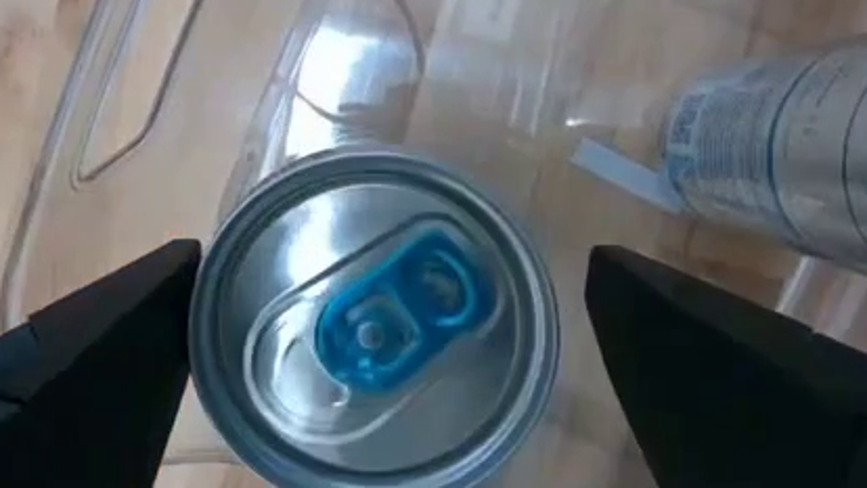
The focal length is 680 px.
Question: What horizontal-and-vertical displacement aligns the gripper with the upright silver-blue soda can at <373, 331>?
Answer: Left: 0.2 inches and down: 0.0 inches.

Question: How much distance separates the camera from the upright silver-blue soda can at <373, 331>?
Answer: 3.8 inches.

